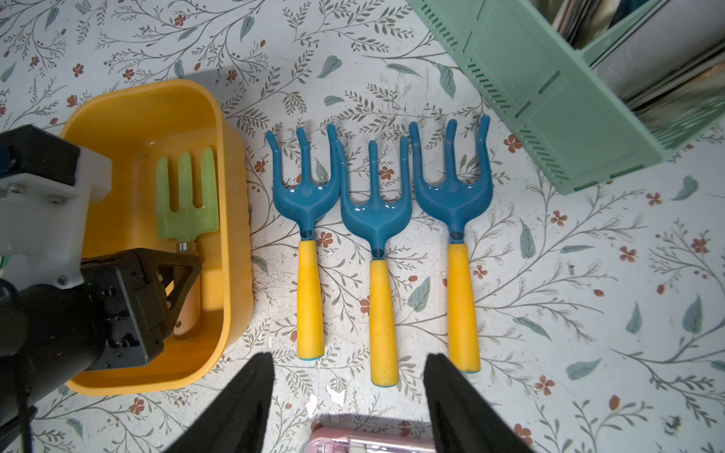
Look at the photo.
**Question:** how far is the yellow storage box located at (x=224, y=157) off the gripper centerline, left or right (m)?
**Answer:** left by 0.115 m

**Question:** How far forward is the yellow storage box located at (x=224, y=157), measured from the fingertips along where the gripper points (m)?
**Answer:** roughly 0.160 m

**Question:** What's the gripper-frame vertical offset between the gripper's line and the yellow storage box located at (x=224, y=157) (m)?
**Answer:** up by 0.036 m

